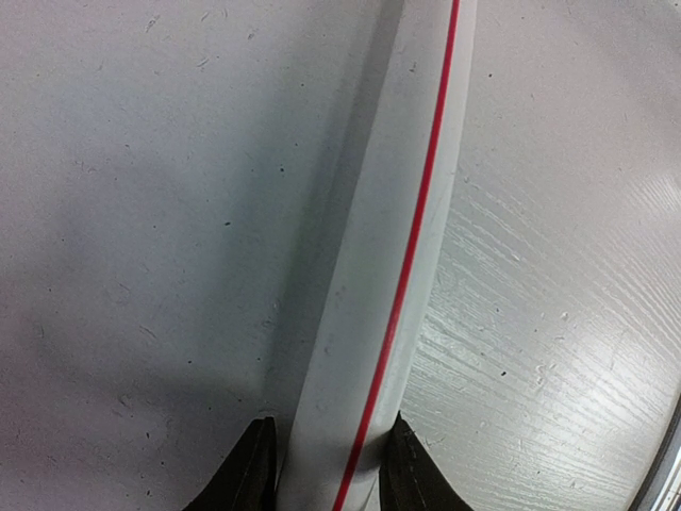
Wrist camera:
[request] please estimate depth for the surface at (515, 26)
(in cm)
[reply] Roughly 12.6 cm from the viewpoint.
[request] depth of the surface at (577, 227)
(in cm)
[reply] Approximately 12.4 cm.
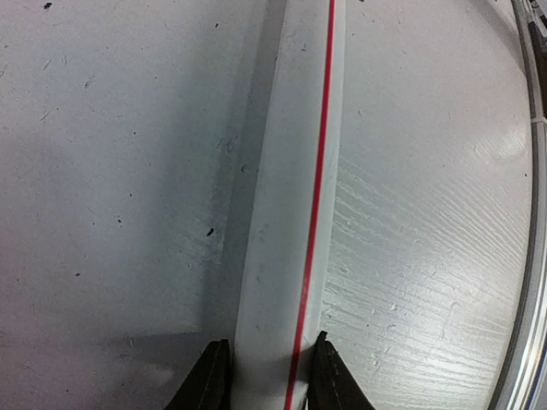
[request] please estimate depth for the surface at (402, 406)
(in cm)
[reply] Roughly 13.0 cm from the viewpoint.
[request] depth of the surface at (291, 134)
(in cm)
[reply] Approximately 10.1 cm.
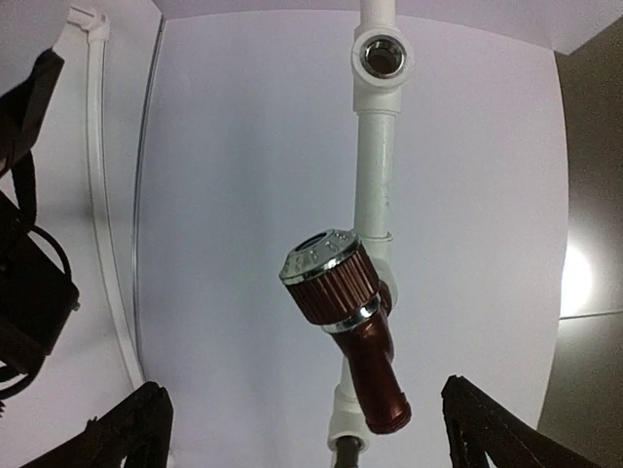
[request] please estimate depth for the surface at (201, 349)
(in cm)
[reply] Roughly 63.4 cm from the viewpoint.
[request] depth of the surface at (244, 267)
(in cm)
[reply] Approximately 62.8 cm.
